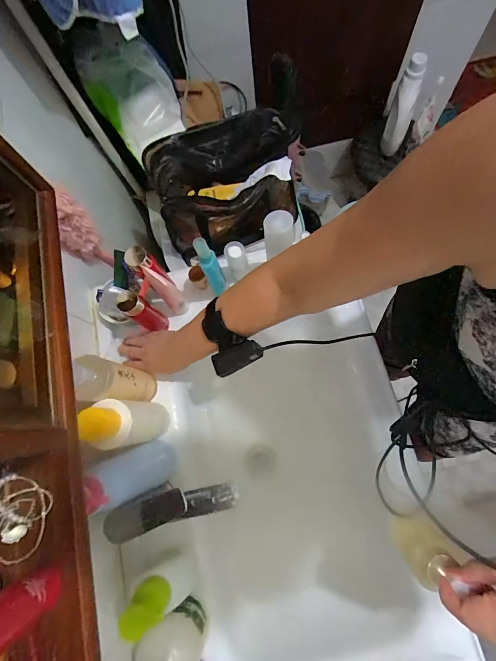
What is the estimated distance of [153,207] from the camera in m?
1.01

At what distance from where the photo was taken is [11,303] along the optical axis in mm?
291

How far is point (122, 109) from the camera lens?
0.82 metres

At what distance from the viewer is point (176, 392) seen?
626 mm

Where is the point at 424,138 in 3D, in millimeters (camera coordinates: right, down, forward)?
(632, -683, 1110)

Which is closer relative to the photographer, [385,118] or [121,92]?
[121,92]

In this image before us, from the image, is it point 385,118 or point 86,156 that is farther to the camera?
point 385,118

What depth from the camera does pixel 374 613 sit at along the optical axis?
0.49m

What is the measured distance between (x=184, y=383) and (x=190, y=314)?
13.5 cm

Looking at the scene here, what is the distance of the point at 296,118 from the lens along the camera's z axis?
121.9cm

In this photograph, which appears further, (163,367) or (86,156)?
(86,156)

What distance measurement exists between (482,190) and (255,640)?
67.2 cm

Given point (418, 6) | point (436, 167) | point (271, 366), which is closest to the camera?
point (436, 167)

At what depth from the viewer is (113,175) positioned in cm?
95.5

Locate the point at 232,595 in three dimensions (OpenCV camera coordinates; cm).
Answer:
(-2.4, 44.6, 52.6)

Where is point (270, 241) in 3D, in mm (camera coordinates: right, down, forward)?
(37, -137, 497)

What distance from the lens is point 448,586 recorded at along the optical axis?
0.31 metres

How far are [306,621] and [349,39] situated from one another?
3.996 ft

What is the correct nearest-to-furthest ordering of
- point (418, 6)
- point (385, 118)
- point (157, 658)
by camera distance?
point (157, 658) < point (418, 6) < point (385, 118)

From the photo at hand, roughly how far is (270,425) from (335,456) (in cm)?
14.3

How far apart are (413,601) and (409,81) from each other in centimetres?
136.4

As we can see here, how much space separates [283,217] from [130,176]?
28.24 inches

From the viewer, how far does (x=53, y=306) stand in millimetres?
320
